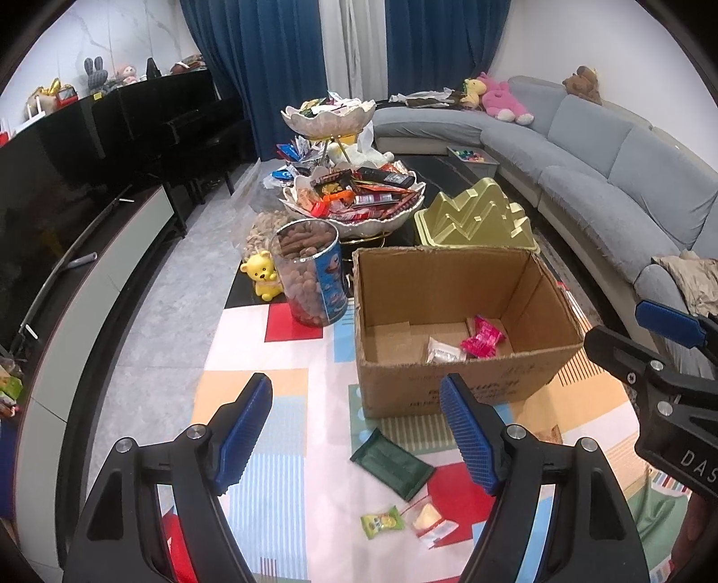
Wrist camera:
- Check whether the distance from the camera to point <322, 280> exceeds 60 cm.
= No.
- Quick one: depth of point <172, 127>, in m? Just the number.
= 1.005
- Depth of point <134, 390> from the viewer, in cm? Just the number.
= 79.9
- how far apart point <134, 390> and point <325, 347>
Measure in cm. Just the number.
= 96.4
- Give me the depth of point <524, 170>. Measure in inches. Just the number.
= 44.0
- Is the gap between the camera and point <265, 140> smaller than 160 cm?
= No.
